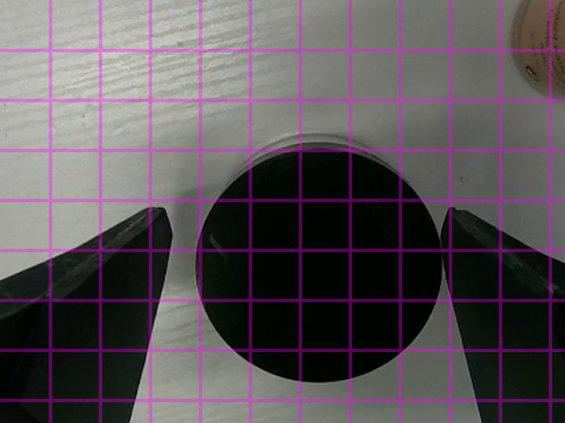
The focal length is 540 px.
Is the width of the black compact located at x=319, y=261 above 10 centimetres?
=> no
